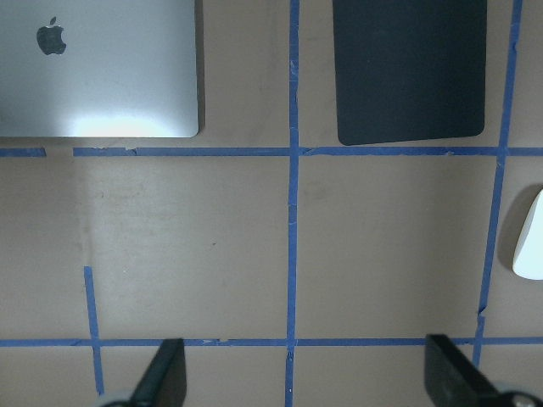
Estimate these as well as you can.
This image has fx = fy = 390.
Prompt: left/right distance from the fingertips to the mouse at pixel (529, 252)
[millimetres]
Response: 291 millimetres to the right

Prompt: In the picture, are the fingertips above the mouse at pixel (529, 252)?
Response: no

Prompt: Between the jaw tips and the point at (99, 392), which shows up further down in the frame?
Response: the point at (99, 392)

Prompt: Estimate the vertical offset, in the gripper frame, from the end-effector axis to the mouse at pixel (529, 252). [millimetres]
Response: 28 millimetres down

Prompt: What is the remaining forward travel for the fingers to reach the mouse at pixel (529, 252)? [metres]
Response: about 0.303 metres

